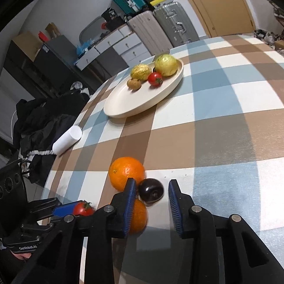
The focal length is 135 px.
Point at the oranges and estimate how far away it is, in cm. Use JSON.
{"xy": [127, 173], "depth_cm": 13.8}
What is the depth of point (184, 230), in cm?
6.5
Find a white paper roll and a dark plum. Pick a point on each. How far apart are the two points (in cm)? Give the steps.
White paper roll: pixel (67, 140), depth ≈ 33.0 cm
Dark plum: pixel (151, 189), depth ≈ 12.6 cm
Gap across the image ≈ 25.4 cm
Depth gap = 33.0 - 12.6 = 20.4 cm
Distance = sqrt(gap across the image^2 + depth gap^2) = sqrt(25.4^2 + 20.4^2) = 32.6 cm
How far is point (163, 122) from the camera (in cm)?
20.0
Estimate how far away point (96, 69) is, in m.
1.88
